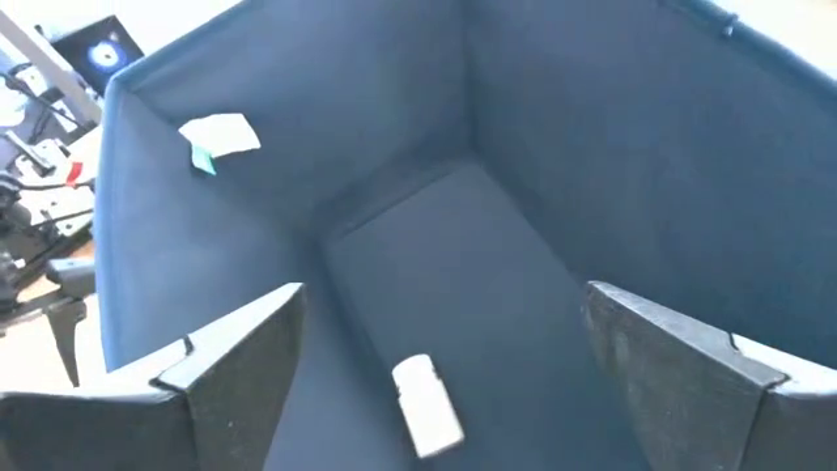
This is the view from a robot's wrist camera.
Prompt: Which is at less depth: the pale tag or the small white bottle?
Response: Comparing how far the pale tag and the small white bottle are from the camera, the nearer is the pale tag.

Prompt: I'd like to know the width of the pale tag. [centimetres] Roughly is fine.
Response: Width-wise, the pale tag comes in at 4 cm.

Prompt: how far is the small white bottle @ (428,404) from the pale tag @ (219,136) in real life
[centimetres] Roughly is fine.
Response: From the pale tag to the small white bottle it is 26 cm.

